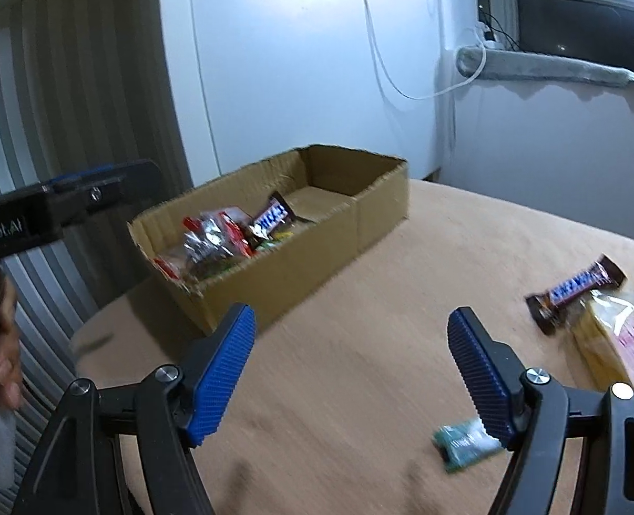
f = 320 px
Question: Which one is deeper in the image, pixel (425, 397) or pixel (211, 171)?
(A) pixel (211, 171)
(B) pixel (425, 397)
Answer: A

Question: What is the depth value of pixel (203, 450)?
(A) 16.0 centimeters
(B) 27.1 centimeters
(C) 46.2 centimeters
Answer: A

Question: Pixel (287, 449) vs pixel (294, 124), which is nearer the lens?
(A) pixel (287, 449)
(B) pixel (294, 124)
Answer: A

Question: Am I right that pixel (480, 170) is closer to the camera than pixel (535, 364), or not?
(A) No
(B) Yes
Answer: A

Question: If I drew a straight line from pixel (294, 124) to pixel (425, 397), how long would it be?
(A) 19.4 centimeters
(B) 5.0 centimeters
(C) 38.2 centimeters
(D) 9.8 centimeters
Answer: C

